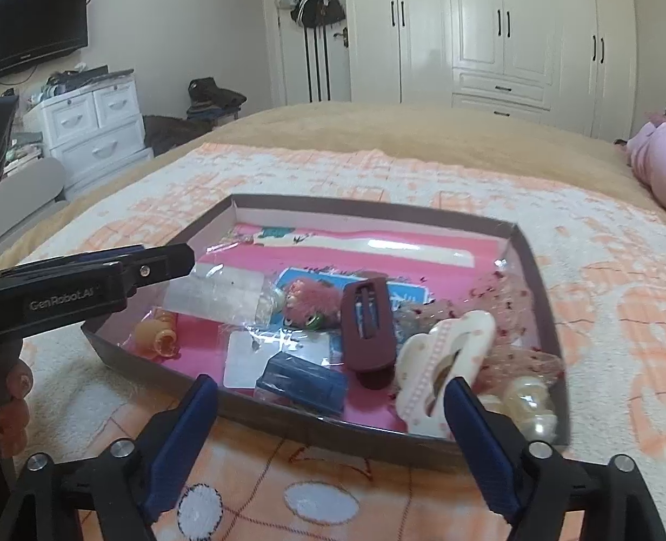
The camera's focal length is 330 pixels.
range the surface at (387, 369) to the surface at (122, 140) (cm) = 165.2
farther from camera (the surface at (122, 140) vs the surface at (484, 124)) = surface at (122, 140)
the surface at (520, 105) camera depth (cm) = 199.0
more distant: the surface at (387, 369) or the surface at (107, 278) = surface at (387, 369)
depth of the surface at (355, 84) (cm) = 233.7
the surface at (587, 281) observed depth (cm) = 24.9
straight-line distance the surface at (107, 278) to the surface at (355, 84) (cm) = 268.9
